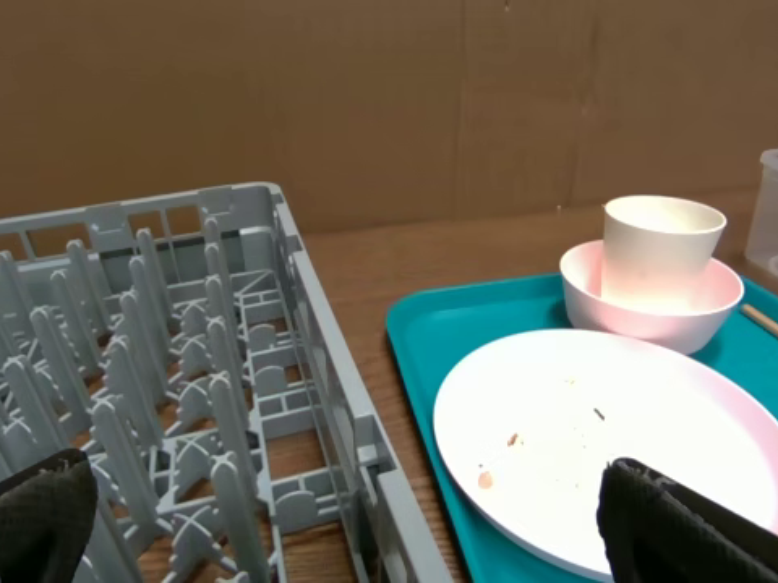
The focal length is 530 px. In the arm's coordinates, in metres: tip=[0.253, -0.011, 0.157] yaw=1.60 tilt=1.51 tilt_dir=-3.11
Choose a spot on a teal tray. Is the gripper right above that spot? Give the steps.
Teal tray: at (443, 321)
Spot straight below the gripper: below the picture
Gap right in the picture ≈ 0.068 m
Gap up in the picture ≈ 0.299 m
Picture right, in the arm's axes = (cos(yaw), sin(yaw)) = (cos(1.60), sin(1.60)) = (-0.029, 1.000)
Picture up, in the arm's axes = (-sin(yaw), cos(yaw)) = (-1.000, -0.029)
Move = gap right · picture right + gap up · picture up = 0.068 · (-0.029, 1.000) + 0.299 · (-1.000, -0.029) = (-0.301, 0.059) m
Target = tip + move = (0.253, -0.011) + (-0.301, 0.059) = (-0.048, 0.048) m
Length of the move = √((-0.301)² + 0.059²) = 0.307 m
Lined up (within 0.02 m)? 0.307 ≥ 0.02, so no
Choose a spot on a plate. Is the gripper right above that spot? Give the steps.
Plate: at (563, 399)
Spot straight below the gripper: below the picture
Gap right in the picture ≈ 0.128 m
Gap up in the picture ≈ 0.191 m
Picture right, in the arm's axes = (cos(yaw), sin(yaw)) = (cos(1.60), sin(1.60)) = (-0.029, 1.000)
Picture up, in the arm's axes = (-sin(yaw), cos(yaw)) = (-1.000, -0.029)
Move = gap right · picture right + gap up · picture up = 0.128 · (-0.029, 1.000) + 0.191 · (-1.000, -0.029) = (-0.195, 0.122) m
Target = tip + move = (0.253, -0.011) + (-0.195, 0.122) = (0.058, 0.111) m
Length of the move = √((-0.195)² + 0.122²) = 0.230 m
Lined up (within 0.02 m)? 0.230 ≥ 0.02, so no
